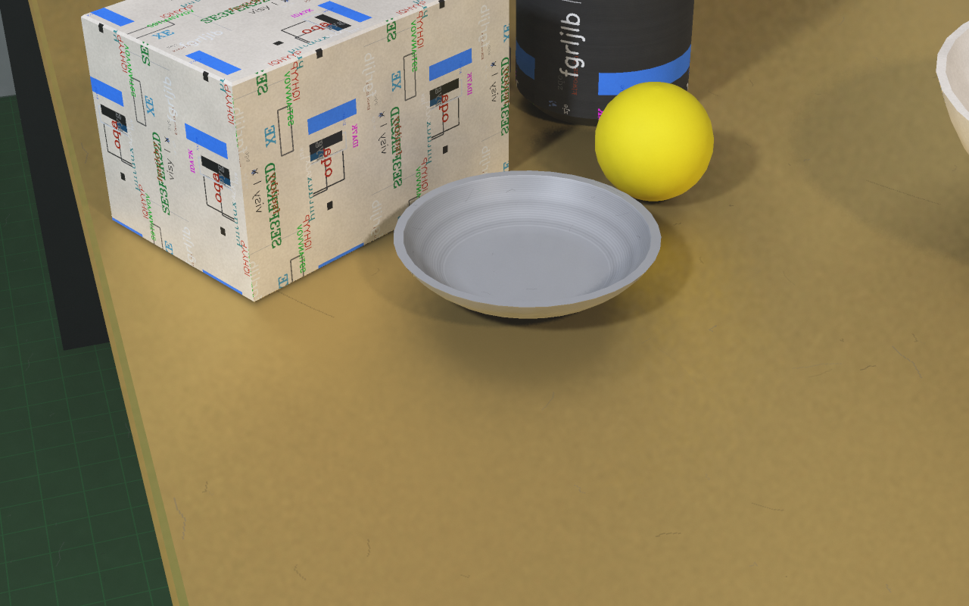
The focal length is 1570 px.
the ball seen at column 654, row 141 distance from lens:
50.8 centimeters
less depth (the spot at pixel column 2, row 431 vs the spot at pixel column 176, row 301):
the spot at pixel column 176, row 301
est. distance the ball seen at column 654, row 141 to the bowl seen at column 527, row 242:
5.3 centimeters
depth of the box seen at column 291, row 122:
46.5 centimeters
the spot at pixel column 2, row 431 to the box seen at column 291, row 122 dist:
133.3 centimeters
distance camera to the spot at pixel column 616, row 99:
52.1 centimeters
line length the spot at pixel column 99, row 348 to the spot at pixel column 911, row 170:
141.6 centimeters
point-to-point distance the spot at pixel column 512, row 112–the spot at pixel column 589, row 175:
5.6 centimeters
